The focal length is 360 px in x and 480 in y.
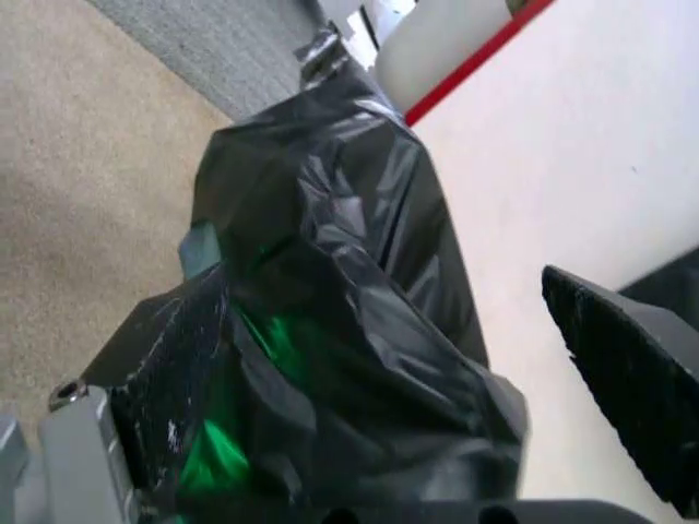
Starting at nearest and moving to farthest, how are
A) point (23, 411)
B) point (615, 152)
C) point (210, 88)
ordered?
point (23, 411)
point (615, 152)
point (210, 88)

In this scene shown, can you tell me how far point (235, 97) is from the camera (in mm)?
670

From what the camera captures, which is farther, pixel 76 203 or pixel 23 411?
pixel 76 203

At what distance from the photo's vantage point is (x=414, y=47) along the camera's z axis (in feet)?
3.367

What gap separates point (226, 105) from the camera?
63.8cm

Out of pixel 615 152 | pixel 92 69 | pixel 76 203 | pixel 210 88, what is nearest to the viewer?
pixel 76 203

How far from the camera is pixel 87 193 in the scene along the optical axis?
377 mm

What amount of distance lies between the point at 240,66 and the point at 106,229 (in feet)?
1.454

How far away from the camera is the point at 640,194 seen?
1.565ft

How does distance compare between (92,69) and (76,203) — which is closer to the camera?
(76,203)

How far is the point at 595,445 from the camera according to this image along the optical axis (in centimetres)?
44.3

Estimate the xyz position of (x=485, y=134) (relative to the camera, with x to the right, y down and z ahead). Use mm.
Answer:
(248, -174, 635)

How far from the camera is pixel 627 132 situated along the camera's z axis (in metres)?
0.504

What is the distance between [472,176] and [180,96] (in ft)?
1.618

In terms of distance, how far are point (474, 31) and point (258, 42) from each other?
56.1cm

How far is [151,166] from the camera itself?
457 millimetres

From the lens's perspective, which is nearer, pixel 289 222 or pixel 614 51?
pixel 289 222

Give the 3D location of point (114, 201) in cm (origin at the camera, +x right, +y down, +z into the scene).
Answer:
(-26.2, -5.3, 39.8)

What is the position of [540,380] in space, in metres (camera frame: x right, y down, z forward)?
(0.271, 0.122, 0.496)

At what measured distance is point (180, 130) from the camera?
523 mm

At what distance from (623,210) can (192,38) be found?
2.319ft

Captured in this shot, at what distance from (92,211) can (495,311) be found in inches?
21.35

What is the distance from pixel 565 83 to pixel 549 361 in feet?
1.110
